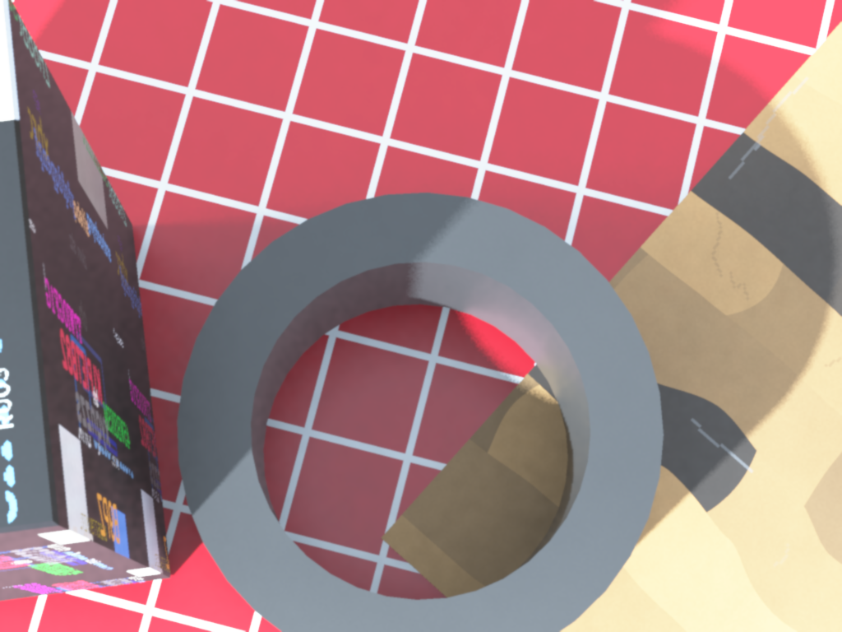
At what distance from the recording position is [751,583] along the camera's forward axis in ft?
1.47

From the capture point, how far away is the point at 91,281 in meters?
0.36

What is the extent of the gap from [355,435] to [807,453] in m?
0.11

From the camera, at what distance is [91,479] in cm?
32.8

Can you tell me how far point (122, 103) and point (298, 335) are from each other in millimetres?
85

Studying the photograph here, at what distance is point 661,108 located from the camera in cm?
47.1

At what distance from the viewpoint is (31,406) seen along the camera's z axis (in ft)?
0.94

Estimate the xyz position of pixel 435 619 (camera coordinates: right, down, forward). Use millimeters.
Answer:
(3, 66, 396)

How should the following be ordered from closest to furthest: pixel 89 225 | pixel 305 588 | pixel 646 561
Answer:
pixel 89 225
pixel 305 588
pixel 646 561

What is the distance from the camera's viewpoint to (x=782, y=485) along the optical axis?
452 millimetres

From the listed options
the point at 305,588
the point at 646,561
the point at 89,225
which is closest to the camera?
the point at 89,225

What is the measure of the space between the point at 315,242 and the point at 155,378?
6.8 cm

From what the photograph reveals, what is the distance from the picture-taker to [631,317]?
0.41 m

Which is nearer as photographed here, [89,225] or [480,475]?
[89,225]

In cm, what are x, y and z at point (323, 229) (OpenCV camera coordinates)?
(-2.2, -2.0, 41.2)

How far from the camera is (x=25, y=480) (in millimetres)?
286

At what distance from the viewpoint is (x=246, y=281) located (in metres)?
0.41

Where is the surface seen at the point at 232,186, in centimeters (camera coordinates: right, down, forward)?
(-4.8, -3.3, 46.4)

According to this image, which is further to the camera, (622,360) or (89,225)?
(622,360)

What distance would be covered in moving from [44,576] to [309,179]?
0.13m

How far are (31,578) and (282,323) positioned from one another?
7.8 cm

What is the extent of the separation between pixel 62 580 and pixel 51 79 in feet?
0.39

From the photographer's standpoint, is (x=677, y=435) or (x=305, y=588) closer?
(x=305, y=588)
